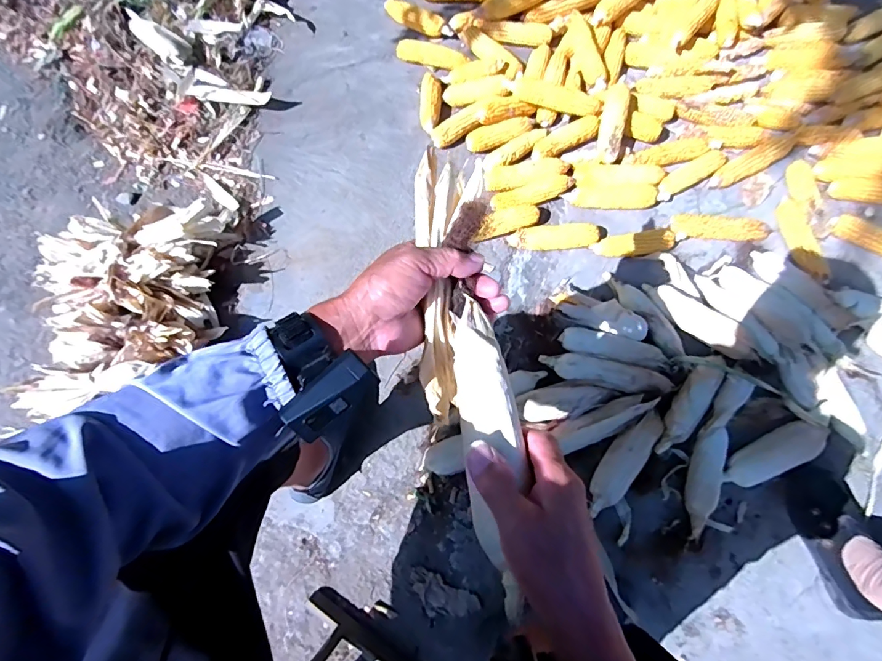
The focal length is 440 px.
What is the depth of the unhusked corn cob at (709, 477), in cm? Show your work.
Opposite edges: (713, 427), (694, 541)
Actual size ≈ 21.1 cm
Size in pixels = √((713 - 694)² + (541 - 427)²) = 116 px
Depth = focal length × actual size / size in pixels = 440 × 21.1 / 116 = 80.0 cm
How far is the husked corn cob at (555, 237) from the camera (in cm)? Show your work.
Opposite edges: (506, 240), (605, 233)
Actual size ≈ 21.6 cm
Size in pixels = √((605 - 506)² + (240 - 233)²) = 99 px
Depth = focal length × actual size / size in pixels = 440 × 21.6 / 99 = 96.0 cm
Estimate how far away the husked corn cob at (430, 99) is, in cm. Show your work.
Opposite edges: (429, 72), (429, 134)
Actual size ≈ 15.3 cm
Size in pixels = 134 - 72 = 62 px
Depth = focal length × actual size / size in pixels = 440 × 15.3 / 62 = 108.6 cm
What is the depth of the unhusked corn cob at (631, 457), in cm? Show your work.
Opposite edges: (657, 412), (590, 515)
Actual size ≈ 22.5 cm
Size in pixels = √((657 - 590)² + (515 - 412)²) = 123 px
Depth = focal length × actual size / size in pixels = 440 × 22.5 / 123 = 80.5 cm
